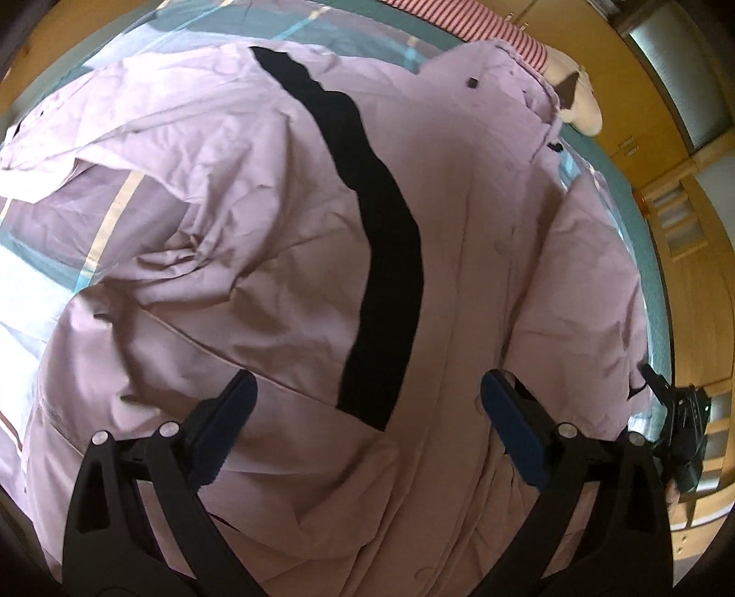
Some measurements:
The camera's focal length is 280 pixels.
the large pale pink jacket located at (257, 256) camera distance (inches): 6
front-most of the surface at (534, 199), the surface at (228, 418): surface at (228, 418)
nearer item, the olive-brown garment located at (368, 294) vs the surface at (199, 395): not visible
